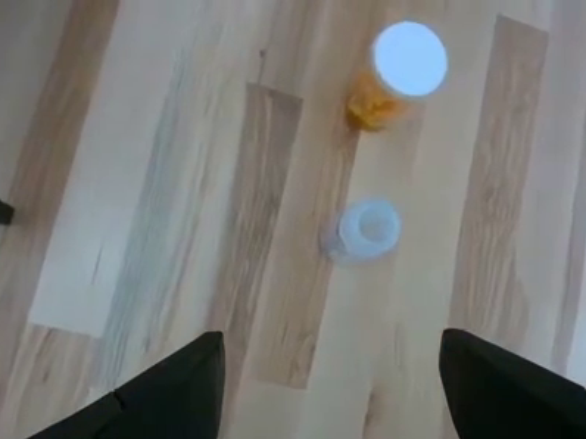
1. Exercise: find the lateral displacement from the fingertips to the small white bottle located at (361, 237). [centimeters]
Right: 3 cm
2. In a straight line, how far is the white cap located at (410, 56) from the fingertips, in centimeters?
22 cm
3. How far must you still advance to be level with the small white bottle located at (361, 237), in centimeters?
16 cm
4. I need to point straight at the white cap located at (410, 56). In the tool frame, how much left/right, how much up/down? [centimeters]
Right: 6 cm; up: 8 cm
